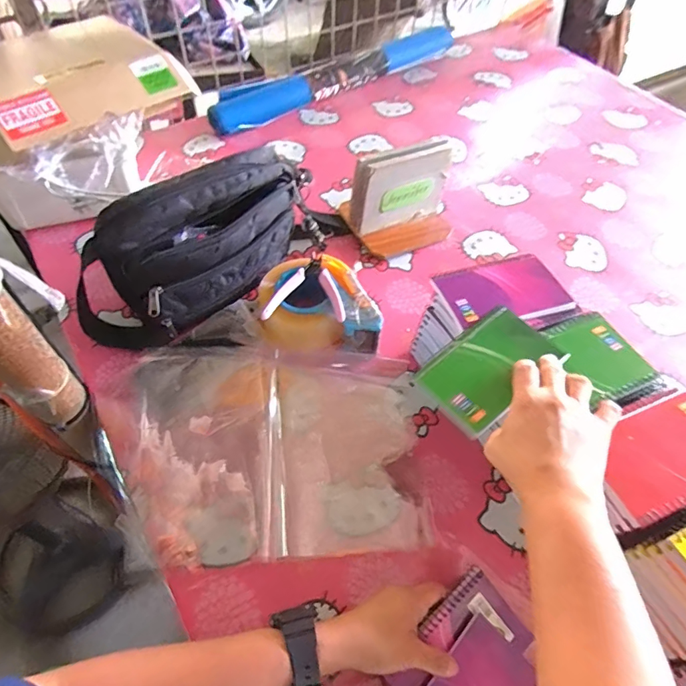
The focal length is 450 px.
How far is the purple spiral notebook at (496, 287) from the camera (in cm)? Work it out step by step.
Edges: (432, 301), (563, 288)
Real size: about 14.3 cm
Apparent size = sqrt((563 - 432)^2 + (301 - 288)^2) = 132 px
Distance = focal length * real size / apparent size = 450 * 14.3 / 132 = 48.8 cm
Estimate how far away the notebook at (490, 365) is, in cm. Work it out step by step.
Edges: (525, 322), (444, 414)
Real size: about 11.7 cm
Apparent size = sqrt((525 - 444)^2 + (414 - 322)^2) = 123 px
Distance = focal length * real size / apparent size = 450 * 11.7 / 123 = 42.8 cm
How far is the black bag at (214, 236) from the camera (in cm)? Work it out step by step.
Edges: (78, 317), (307, 172)
Real size: about 34.5 cm
Apparent size = sqrt((307 - 78)^2 + (317 - 172)^2) = 271 px
Distance = focal length * real size / apparent size = 450 * 34.5 / 271 = 57.3 cm
